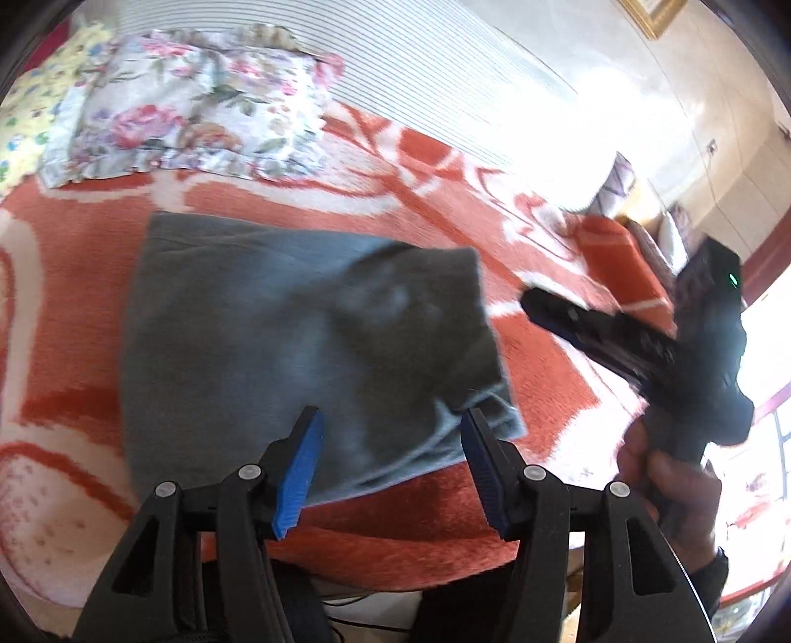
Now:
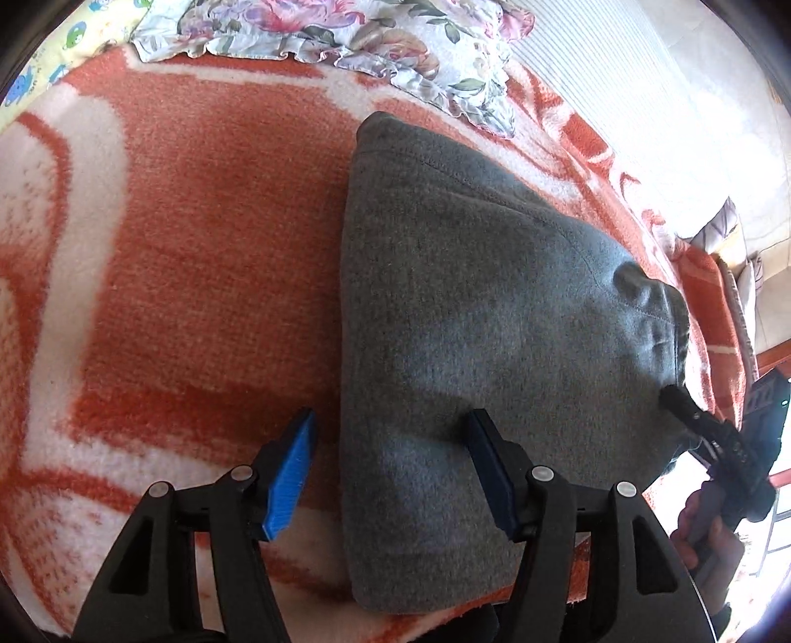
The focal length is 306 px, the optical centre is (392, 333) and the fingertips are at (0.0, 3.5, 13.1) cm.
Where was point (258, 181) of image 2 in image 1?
[106, 273]
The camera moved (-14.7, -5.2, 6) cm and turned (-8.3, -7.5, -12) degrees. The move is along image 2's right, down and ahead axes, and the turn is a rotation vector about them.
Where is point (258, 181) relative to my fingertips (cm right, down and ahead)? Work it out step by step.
In image 1: (106, 273)
Lens distortion: too large to triangulate
Depth by eye ≈ 14.2 cm
Right of the camera ≈ -7.4 cm
Down from the camera ≈ -8.4 cm
From the fingertips = (right, down, depth) - fingertips = (-7.4, -8.4, 14.2) - (0.0, 3.5, 13.1) = (-7.4, -11.9, 1.1) cm
Between the fingers? no
